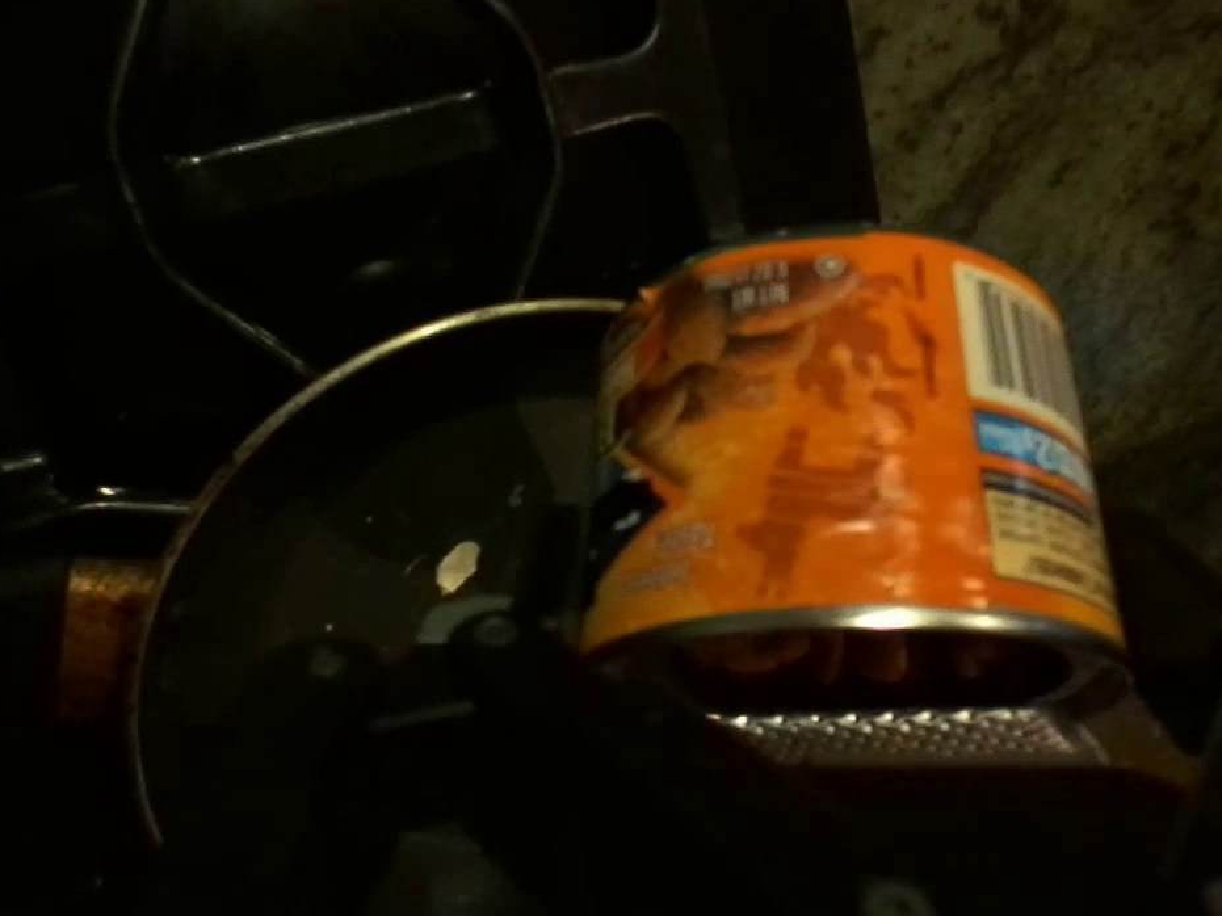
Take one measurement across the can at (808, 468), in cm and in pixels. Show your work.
Real size ≈ 7.1 cm
Edges: (599, 468), (1088, 468)
Size in the image = 1088 - 599 = 489 px
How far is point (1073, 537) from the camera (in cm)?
13.2
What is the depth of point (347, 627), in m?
0.262
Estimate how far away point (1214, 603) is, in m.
0.128
